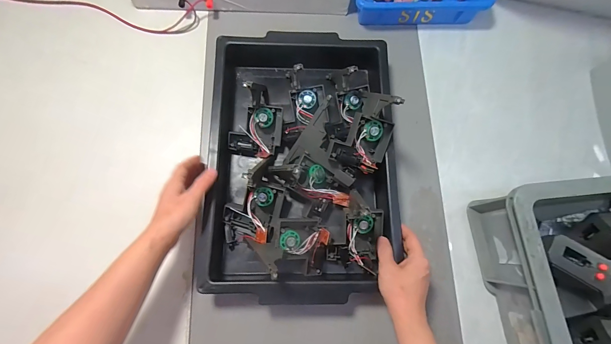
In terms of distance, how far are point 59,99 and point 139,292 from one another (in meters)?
0.475

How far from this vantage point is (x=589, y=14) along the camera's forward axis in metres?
0.598

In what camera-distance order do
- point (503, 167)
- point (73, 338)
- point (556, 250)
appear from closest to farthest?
point (73, 338), point (556, 250), point (503, 167)

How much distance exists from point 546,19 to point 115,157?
0.957m

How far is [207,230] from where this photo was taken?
0.406 metres

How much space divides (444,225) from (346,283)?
204 millimetres

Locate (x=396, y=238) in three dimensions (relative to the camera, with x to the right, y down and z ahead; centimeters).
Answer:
(12.7, 9.3, 41.2)

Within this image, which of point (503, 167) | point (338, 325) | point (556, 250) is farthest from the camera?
point (503, 167)

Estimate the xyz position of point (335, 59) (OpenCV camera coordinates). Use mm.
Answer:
(53, -195, 515)

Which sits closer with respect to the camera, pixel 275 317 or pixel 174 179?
pixel 174 179

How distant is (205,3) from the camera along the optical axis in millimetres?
531

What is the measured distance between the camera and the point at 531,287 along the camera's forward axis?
35.6 centimetres

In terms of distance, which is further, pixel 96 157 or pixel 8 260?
pixel 96 157

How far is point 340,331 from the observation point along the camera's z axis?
43.9 centimetres

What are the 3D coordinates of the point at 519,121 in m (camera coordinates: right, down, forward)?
(0.384, -0.091, 0.533)

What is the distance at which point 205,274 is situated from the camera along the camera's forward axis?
1.275 ft

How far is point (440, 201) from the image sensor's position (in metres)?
0.495

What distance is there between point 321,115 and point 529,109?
400 millimetres

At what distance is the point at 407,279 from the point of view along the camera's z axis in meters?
0.361

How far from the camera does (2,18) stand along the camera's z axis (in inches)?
20.98

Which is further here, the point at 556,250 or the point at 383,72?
the point at 383,72

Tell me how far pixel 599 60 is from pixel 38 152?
108.8cm

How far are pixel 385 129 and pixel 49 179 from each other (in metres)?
0.639
